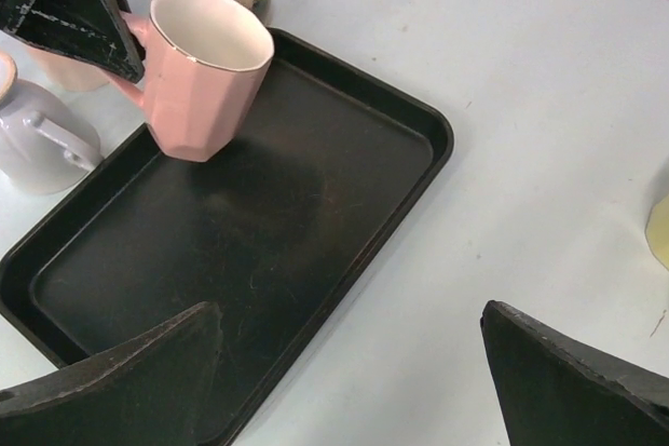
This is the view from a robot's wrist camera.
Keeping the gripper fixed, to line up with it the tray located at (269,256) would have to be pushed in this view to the right.
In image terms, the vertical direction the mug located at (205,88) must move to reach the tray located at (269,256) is down.
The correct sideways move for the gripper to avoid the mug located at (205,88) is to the right.
